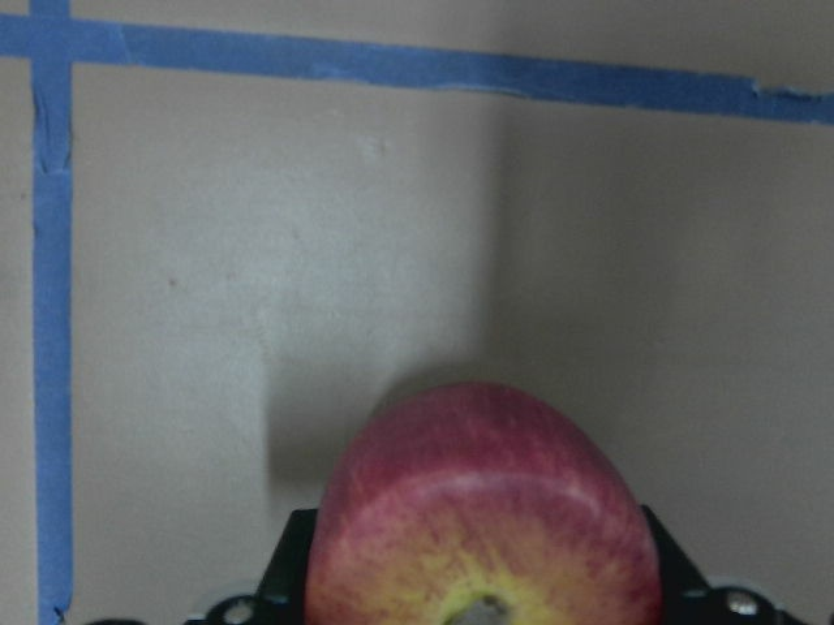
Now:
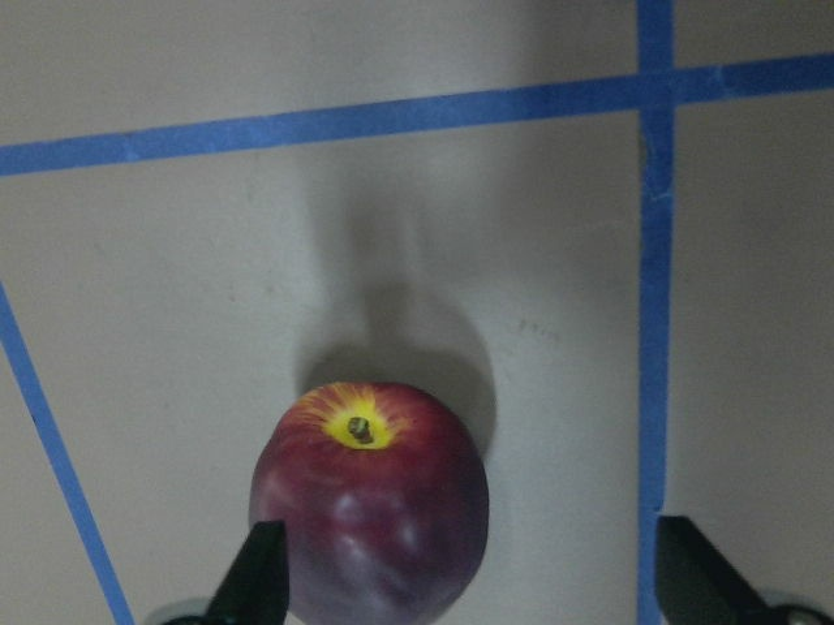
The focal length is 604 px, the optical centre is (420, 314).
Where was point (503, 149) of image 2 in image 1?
out of view
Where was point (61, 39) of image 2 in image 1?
out of view
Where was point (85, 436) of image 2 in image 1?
out of view
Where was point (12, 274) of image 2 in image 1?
out of view
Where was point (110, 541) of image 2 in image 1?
out of view
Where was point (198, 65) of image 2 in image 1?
out of view
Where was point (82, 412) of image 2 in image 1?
out of view
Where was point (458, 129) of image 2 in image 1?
out of view
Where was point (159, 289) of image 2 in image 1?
out of view
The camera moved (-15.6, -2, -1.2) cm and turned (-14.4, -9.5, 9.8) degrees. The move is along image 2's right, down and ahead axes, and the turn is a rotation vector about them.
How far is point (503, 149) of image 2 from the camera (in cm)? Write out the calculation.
In image 1: out of view, so can't triangulate
Depth ≈ 17.8 cm
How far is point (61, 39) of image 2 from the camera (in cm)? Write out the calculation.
In image 1: out of view, so can't triangulate
Depth ≈ 17.9 cm
